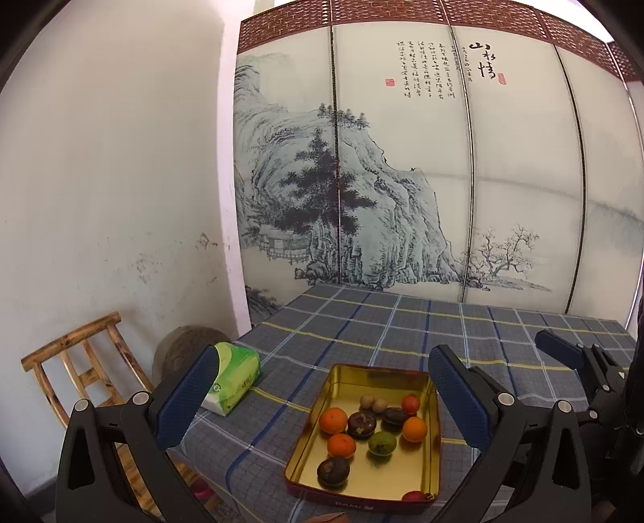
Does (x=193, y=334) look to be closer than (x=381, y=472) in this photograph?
No

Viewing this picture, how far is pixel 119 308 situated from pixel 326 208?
0.873m

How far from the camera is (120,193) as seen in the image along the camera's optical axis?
618mm

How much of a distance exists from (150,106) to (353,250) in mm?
1011

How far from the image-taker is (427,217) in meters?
0.801

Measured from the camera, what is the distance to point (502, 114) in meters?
0.572

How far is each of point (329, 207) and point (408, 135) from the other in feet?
1.313

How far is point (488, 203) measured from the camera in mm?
701

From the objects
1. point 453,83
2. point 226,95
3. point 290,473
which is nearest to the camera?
point 290,473

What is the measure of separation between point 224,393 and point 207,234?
861 millimetres

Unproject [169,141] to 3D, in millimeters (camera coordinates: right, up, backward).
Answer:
(-616, 526, -747)

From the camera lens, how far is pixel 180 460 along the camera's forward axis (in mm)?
257

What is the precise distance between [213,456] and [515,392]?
0.522 m

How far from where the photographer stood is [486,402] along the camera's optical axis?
0.063 meters

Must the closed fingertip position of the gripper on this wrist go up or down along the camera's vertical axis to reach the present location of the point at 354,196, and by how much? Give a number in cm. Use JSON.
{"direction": "up", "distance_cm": 30.9}

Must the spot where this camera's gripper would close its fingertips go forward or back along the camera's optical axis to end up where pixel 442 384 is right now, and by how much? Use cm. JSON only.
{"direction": "back", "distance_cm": 3.8}

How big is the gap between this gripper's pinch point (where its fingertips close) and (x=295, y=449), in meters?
0.211

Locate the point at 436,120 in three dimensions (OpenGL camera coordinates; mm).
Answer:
(394, 528, -680)

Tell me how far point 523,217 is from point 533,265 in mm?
178

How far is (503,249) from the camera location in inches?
28.10

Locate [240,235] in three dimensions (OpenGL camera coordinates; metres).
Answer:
(-0.380, 0.173, -1.093)

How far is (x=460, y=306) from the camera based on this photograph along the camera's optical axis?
0.696 m

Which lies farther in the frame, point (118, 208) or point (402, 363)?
point (118, 208)

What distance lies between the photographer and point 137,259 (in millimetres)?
727

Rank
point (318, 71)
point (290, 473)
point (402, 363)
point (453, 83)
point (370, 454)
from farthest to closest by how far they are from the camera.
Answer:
point (318, 71)
point (453, 83)
point (402, 363)
point (370, 454)
point (290, 473)

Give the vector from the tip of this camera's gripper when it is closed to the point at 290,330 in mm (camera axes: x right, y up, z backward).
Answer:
(-81, -110, -479)

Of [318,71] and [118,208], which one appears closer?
[118,208]
